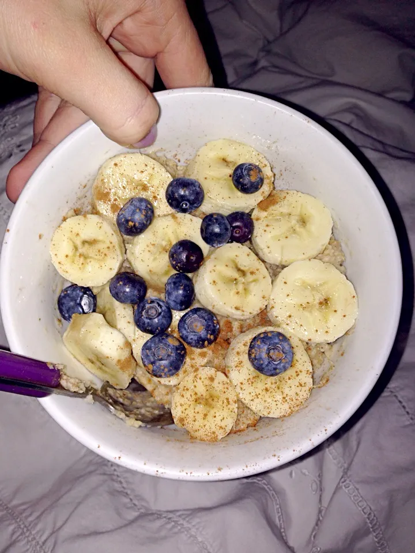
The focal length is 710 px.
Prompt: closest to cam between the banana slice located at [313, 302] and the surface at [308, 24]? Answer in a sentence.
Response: In the comparison between the banana slice located at [313, 302] and the surface at [308, 24], the closer to the camera is the banana slice located at [313, 302].

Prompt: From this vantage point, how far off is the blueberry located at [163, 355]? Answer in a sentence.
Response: The blueberry located at [163, 355] has a depth from the camera of 23.9 cm.

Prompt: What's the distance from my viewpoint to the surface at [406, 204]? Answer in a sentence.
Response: By my estimate, the surface at [406, 204] is 30.6 cm from the camera.

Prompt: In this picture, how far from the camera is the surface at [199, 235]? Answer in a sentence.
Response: From the viewpoint of this photo, the surface at [199, 235] is 25.8 cm away.

